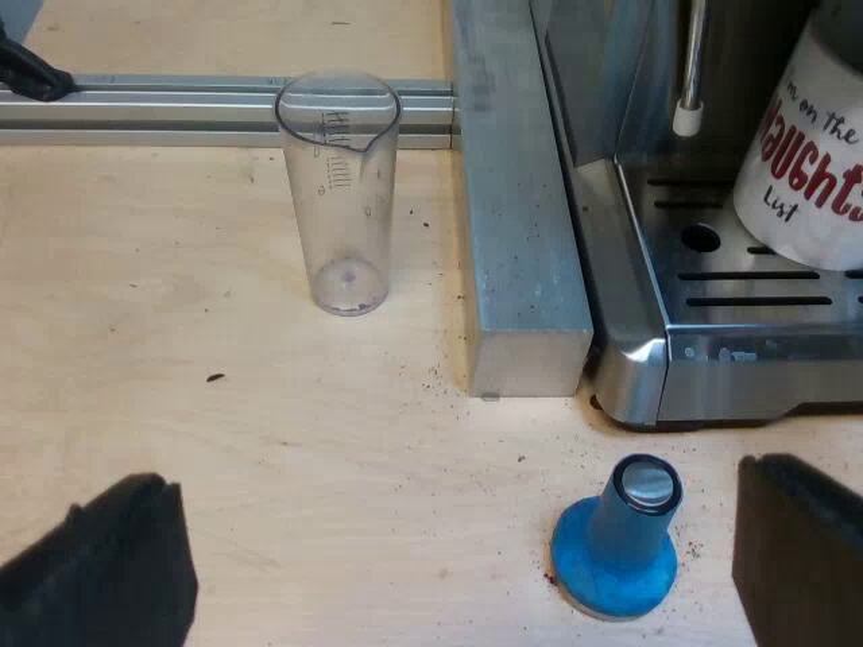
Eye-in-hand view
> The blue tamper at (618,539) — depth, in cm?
29.4 cm.
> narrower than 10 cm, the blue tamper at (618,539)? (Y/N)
Y.
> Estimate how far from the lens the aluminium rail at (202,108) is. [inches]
18.4 in.
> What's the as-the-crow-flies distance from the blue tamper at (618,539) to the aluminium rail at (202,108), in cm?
33.3 cm.
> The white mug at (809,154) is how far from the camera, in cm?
33.8 cm.
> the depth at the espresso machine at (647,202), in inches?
15.5 in.
